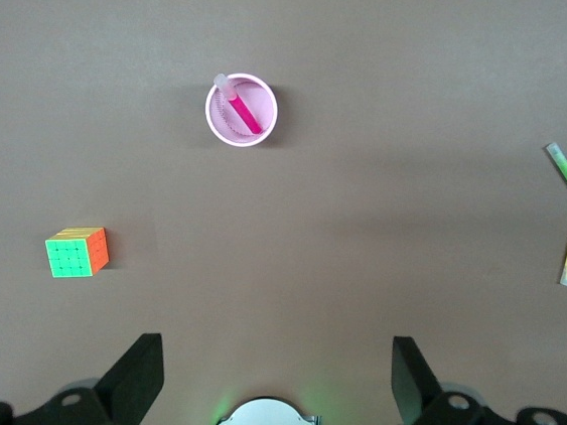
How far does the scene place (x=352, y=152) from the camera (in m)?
0.601

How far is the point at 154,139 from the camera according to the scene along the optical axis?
60.1cm

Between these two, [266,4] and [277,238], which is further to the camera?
[277,238]

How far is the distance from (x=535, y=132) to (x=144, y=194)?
623mm

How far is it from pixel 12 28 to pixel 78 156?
0.623 feet

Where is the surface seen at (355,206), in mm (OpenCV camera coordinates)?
(115, -9, 624)

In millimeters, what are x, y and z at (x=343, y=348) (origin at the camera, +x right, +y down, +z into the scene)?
(109, 245, 695)

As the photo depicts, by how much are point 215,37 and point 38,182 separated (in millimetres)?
353

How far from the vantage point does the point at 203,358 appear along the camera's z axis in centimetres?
70.3

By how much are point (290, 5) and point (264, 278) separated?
16.54 inches

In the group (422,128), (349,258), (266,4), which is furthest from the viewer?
(349,258)

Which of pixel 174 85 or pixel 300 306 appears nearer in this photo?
pixel 174 85

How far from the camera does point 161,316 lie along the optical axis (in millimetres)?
682

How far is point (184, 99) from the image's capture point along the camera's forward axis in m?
0.584

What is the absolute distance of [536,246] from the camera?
0.641 metres

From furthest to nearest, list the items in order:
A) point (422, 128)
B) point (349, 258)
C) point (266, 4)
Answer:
point (349, 258), point (422, 128), point (266, 4)

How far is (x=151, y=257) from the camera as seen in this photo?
65.3 cm

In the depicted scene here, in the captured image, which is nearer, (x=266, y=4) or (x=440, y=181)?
(x=266, y=4)

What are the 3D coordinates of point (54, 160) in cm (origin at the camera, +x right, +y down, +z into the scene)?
(-35.0, -7.9, 61.0)

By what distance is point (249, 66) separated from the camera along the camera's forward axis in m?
0.571

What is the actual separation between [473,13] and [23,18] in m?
0.636

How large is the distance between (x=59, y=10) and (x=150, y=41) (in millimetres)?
128

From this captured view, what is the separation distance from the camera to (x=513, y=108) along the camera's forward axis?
0.581 meters
